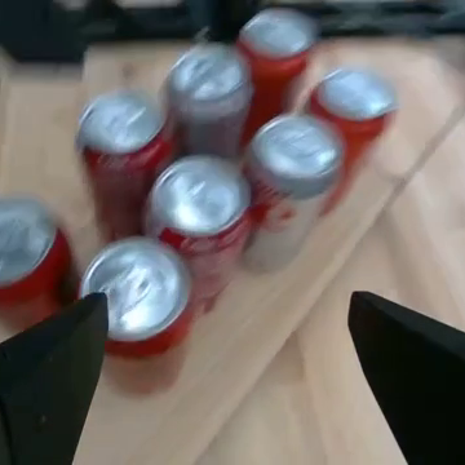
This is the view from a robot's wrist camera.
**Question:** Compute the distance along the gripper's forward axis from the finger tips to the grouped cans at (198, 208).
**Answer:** 13.6 centimeters

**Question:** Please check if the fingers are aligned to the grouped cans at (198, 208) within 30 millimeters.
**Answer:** yes

